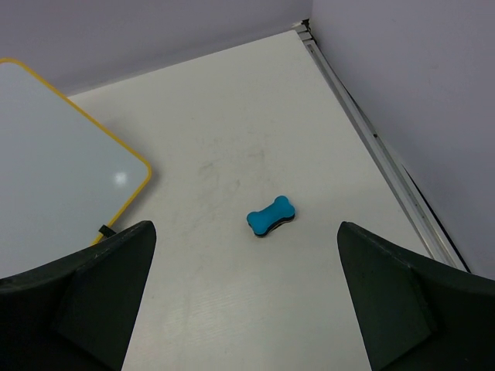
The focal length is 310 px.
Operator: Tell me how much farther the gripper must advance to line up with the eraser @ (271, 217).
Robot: around 17 cm
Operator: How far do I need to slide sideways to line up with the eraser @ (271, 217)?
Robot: right by 4 cm
